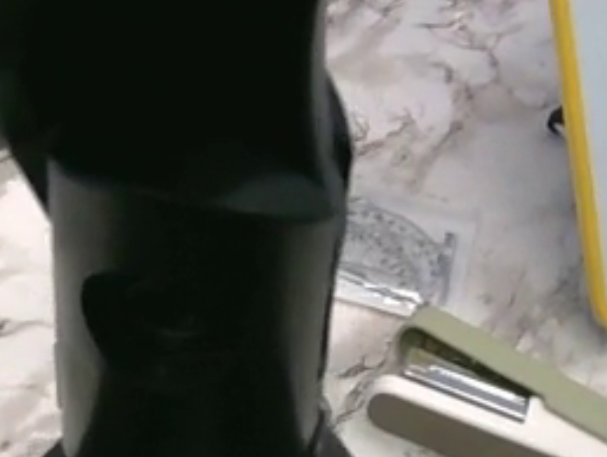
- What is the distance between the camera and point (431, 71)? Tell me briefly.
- The depth is 23 inches.
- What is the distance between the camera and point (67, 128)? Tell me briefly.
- The depth is 2 inches.
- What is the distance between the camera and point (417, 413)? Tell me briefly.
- The depth is 15 inches.
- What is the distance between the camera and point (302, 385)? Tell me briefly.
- The depth is 3 inches.
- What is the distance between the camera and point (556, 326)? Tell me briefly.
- The depth is 17 inches.
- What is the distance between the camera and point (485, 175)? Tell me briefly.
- The depth is 20 inches.
